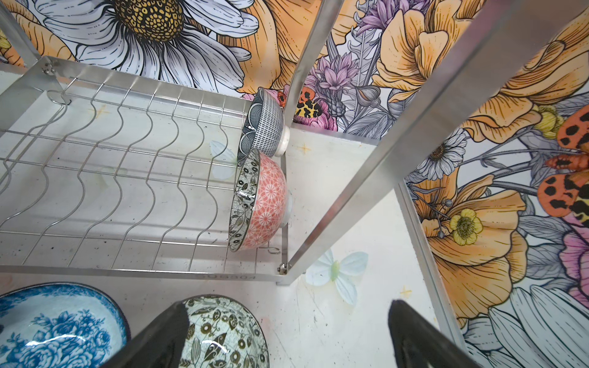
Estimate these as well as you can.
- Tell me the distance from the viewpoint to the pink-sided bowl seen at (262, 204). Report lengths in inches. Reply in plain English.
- Estimated at 7.9 in.
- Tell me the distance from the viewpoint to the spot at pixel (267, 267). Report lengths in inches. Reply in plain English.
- Estimated at 11.8 in.
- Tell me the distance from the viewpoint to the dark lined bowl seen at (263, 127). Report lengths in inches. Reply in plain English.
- Estimated at 10.6 in.
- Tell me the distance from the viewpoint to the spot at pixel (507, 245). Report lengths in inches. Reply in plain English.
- Estimated at 12.8 in.
